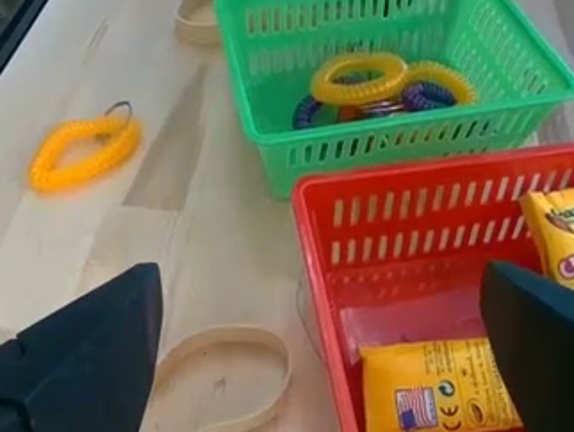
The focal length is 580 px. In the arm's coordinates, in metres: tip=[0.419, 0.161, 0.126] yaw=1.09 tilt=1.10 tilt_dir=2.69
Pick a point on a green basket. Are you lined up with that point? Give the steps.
Green basket: at (432, 13)
Where the gripper would land, going straight down: (329, 426)
Gap right in the image ≈ 0.071 m
Gap up in the image ≈ 0.239 m
Image right, in the arm's axes = (cos(yaw), sin(yaw)) = (cos(1.09), sin(1.09)) = (0.462, 0.887)
Image up, in the arm's axes = (-sin(yaw), cos(yaw)) = (-0.887, 0.462)
Move = gap right × image right + gap up × image up = 0.071 × (0.462, 0.887) + 0.239 × (-0.887, 0.462) = (-0.179, 0.173) m
Goal = tip + move = (0.419, 0.161) + (-0.179, 0.173) = (0.240, 0.334) m
Distance to move = √((-0.179)² + 0.173²) = 0.249 m
Lined up (within 0.02 m)? 0.249 ≥ 0.02, so no
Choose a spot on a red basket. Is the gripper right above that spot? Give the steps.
Red basket: at (407, 225)
Where the gripper would land, going straight down: (329, 426)
Gap right in the image ≈ 0.037 m
Gap up in the image ≈ 0.093 m
Image right, in the arm's axes = (cos(yaw), sin(yaw)) = (cos(1.09), sin(1.09)) = (0.462, 0.887)
Image up, in the arm's axes = (-sin(yaw), cos(yaw)) = (-0.887, 0.462)
Move = gap right × image right + gap up × image up = 0.037 × (0.462, 0.887) + 0.093 × (-0.887, 0.462) = (-0.065, 0.076) m
Goal = tip + move = (0.419, 0.161) + (-0.065, 0.076) = (0.354, 0.237) m
Distance to move = √((-0.065)² + 0.076²) = 0.100 m
Lined up (within 0.02 m)? 0.100 ≥ 0.02, so no
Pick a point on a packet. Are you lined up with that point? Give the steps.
Packet: at (565, 213)
Where the gripper would land, going straight down: (329, 426)
Gap right in the image ≈ 0.098 m
Gap up in the image ≈ 0.086 m
Image right, in the arm's axes = (cos(yaw), sin(yaw)) = (cos(1.09), sin(1.09)) = (0.462, 0.887)
Image up, in the arm's axes = (-sin(yaw), cos(yaw)) = (-0.887, 0.462)
Move = gap right × image right + gap up × image up = 0.098 × (0.462, 0.887) + 0.086 × (-0.887, 0.462) = (-0.031, 0.127) m
Goal = tip + move = (0.419, 0.161) + (-0.031, 0.127) = (0.388, 0.288) m
Distance to move = √((-0.031)² + 0.127²) = 0.131 m
Lined up (within 0.02 m)? 0.131 ≥ 0.02, so no
